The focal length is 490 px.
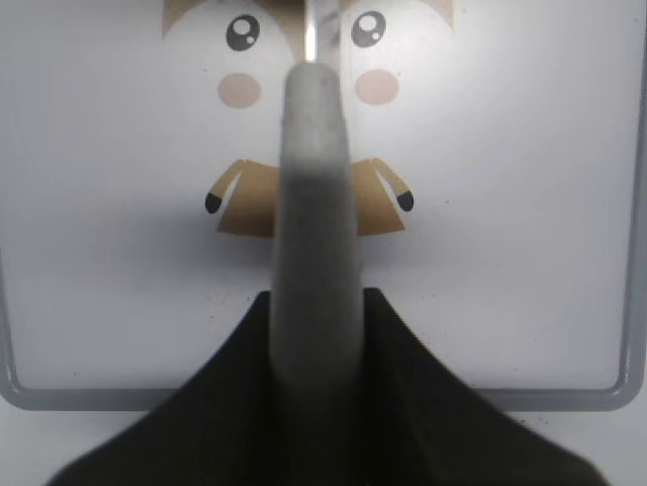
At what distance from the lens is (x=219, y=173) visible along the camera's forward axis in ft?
0.54

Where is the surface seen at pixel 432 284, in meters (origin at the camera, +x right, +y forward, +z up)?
(0.035, 0.165, -0.020)

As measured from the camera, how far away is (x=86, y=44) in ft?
0.52

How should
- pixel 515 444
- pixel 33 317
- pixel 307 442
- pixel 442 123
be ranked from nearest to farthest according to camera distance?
1. pixel 515 444
2. pixel 307 442
3. pixel 442 123
4. pixel 33 317

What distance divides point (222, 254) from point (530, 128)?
10.7 centimetres

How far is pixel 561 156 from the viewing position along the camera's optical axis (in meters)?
0.15

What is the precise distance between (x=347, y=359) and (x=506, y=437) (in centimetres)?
3.7

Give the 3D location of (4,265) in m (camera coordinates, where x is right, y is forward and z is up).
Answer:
(-0.112, 0.175, -0.015)

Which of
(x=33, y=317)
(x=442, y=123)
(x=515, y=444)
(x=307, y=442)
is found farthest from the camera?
(x=33, y=317)

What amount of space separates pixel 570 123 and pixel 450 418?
11.9 centimetres

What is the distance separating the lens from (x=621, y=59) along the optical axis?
0.15m

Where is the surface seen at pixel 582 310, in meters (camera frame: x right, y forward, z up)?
(0.084, 0.163, -0.028)

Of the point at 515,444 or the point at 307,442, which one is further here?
the point at 307,442

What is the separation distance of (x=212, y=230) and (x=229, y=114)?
0.126 ft

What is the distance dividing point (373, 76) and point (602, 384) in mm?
126

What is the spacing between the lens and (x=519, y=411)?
0.17 m

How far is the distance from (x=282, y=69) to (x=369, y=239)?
6.1 cm

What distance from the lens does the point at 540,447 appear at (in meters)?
0.06

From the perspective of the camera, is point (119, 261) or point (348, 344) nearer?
point (348, 344)

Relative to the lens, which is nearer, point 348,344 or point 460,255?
point 348,344

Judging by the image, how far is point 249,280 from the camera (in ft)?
0.56

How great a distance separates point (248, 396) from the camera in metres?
0.08

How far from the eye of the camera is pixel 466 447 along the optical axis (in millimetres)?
61
